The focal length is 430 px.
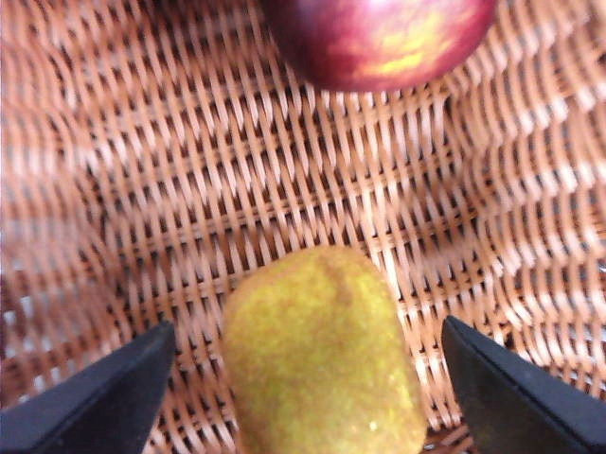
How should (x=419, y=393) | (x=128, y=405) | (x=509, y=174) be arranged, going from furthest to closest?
(x=509, y=174) > (x=419, y=393) > (x=128, y=405)

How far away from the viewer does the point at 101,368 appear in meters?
0.094

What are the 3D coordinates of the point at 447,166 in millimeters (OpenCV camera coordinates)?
(50, -22, 157)

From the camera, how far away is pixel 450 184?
158mm

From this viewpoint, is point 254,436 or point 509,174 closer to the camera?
point 254,436

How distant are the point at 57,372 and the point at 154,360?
0.124 ft

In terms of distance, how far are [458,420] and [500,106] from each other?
11.1 cm

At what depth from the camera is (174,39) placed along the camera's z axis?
14.9 cm

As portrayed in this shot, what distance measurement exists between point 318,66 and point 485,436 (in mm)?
101

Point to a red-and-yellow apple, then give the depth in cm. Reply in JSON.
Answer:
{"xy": [379, 32], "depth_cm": 10.5}

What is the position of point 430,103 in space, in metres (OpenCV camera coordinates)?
(0.044, -0.045, 0.157)

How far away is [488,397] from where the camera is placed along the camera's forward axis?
0.096 m

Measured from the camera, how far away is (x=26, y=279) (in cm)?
12.2

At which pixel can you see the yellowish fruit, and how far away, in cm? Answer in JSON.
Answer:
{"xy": [322, 370], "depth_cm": 10.7}

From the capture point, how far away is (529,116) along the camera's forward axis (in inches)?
5.09

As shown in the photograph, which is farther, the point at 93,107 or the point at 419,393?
the point at 93,107

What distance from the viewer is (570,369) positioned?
13.9cm

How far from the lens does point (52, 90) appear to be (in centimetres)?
14.5

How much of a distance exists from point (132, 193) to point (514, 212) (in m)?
0.129
